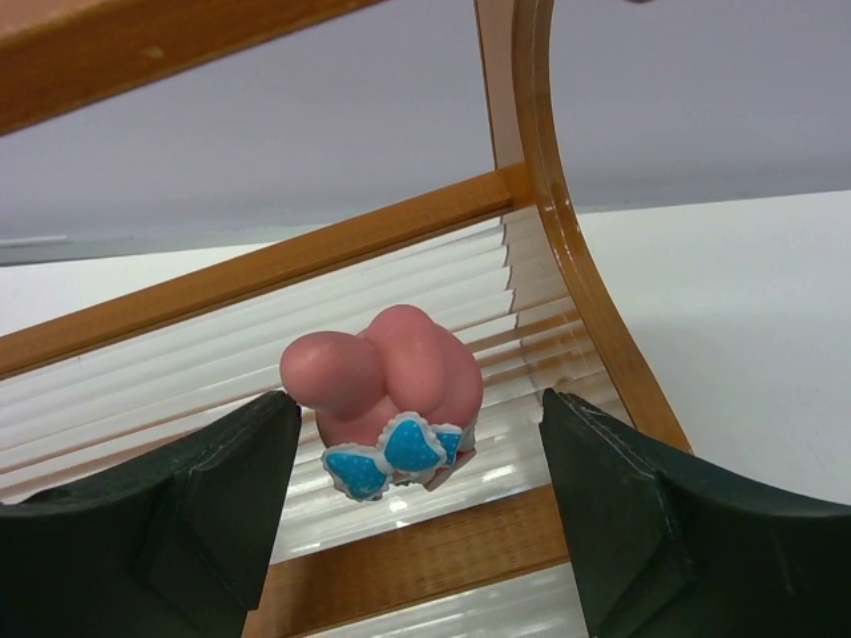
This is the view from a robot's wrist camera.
Input: the pink figurine located at x=394, y=391, width
Measure in mm. Digits only.
Output: 40
Input: what is distance of the pink figurine located at x=394, y=391 to the camera
Measure in mm. Digits only.
Output: 115
